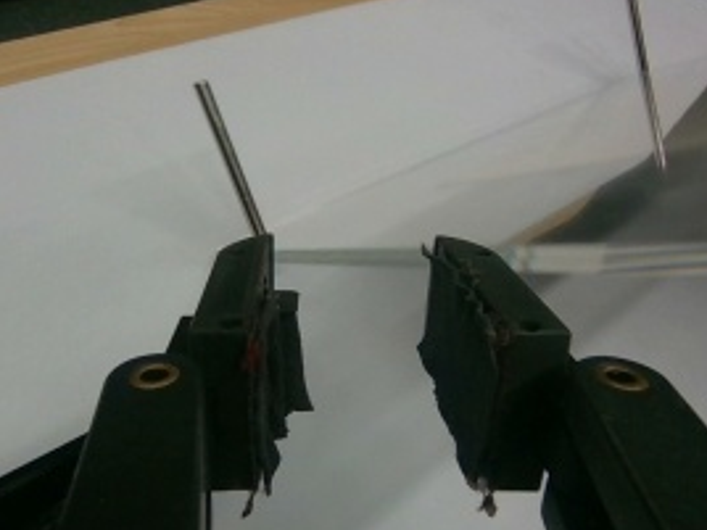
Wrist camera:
| d_depth(point [681, 217], point [259, 323]) | 231 millimetres |
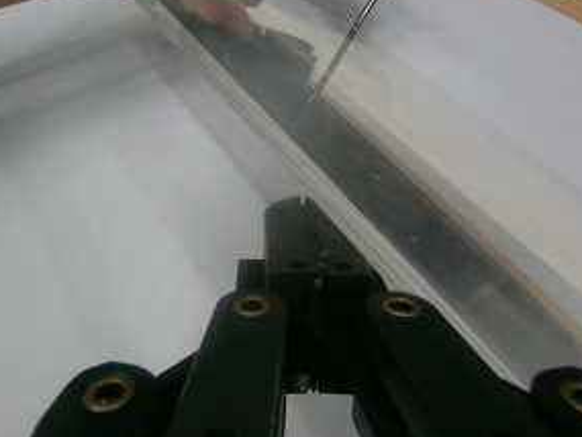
| d_depth(point [141, 123], point [215, 335]) | 220 millimetres |
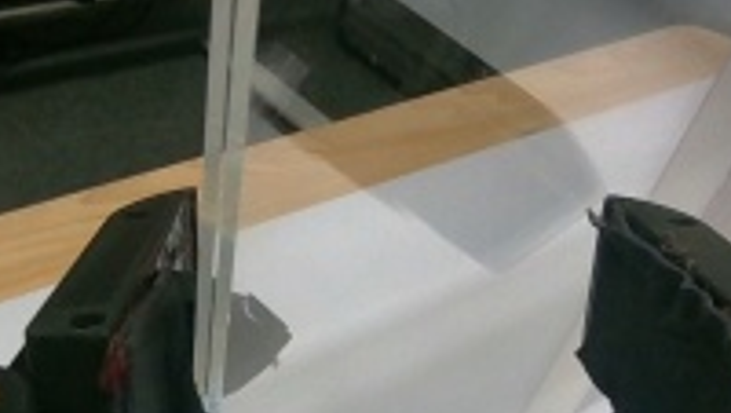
| d_depth(point [184, 78], point [685, 400]) | 1759 millimetres |
